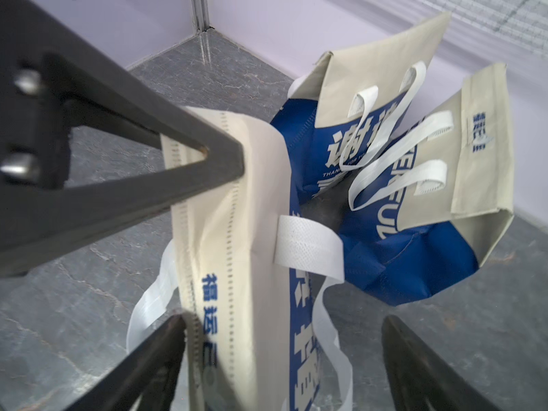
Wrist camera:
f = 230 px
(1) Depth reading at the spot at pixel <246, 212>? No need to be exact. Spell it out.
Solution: Ninety-one millimetres
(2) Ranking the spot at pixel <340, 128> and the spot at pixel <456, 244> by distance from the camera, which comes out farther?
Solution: The spot at pixel <340, 128>
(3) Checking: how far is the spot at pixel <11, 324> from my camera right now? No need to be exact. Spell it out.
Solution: Three hundred four millimetres
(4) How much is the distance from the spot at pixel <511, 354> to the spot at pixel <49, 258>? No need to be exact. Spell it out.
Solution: Five hundred sixty millimetres
